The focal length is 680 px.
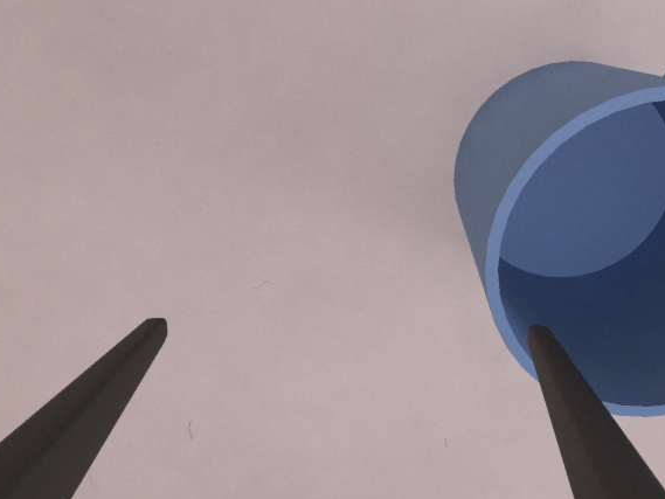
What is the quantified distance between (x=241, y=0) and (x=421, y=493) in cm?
20.9

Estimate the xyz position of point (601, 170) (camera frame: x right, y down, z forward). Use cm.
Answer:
(9.6, -2.8, 23.7)

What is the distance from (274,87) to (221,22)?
2.7 cm

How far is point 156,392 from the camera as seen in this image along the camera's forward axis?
286 millimetres

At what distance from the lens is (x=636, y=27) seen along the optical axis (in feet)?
0.738

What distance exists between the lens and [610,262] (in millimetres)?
247

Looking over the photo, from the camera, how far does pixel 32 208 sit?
266mm

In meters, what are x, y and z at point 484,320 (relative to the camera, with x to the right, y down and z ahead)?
(0.059, 0.028, 0.264)

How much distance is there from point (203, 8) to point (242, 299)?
107mm

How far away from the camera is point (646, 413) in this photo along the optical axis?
0.165 meters

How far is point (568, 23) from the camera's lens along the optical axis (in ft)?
0.744

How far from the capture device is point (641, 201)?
239 millimetres

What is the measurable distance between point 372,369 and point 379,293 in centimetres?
3.3

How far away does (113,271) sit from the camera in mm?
271

